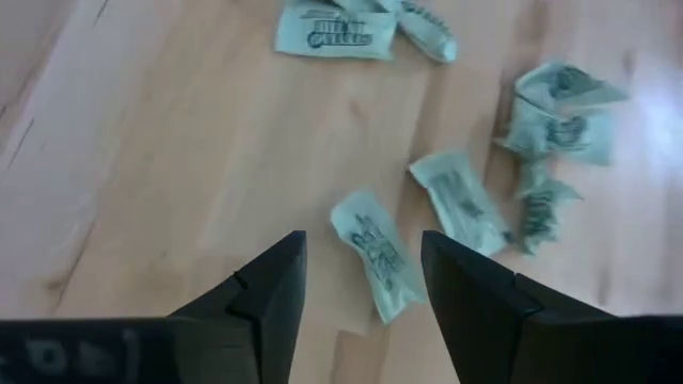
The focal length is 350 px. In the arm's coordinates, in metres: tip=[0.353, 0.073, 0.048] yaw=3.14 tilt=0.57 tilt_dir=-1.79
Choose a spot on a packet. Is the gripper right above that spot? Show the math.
Packet: at (380, 266)
Spot straight below the gripper: (344, 252)
Offset right in the picture ≈ 0.017 m
Offset up in the picture ≈ -0.007 m
Picture right, in the arm's axes = (cos(yaw), sin(yaw)) = (cos(3.14), sin(3.14)) = (-1.000, 0.002)
Picture up, in the arm's axes = (-sin(yaw), cos(yaw)) = (-0.002, -1.000)
Move = offset right × picture right + offset up × picture up = 0.017 × (-1.000, 0.002) + (-0.007) × (-0.002, -1.000) = (-0.017, 0.007) m
Target = tip + move = (0.353, 0.073) + (-0.017, 0.007) = (0.336, 0.080) m
Length of the move = √((-0.017)² + 0.007²) = 0.018 m
Lined up (within 0.02 m)? 0.018 < 0.02, so yes
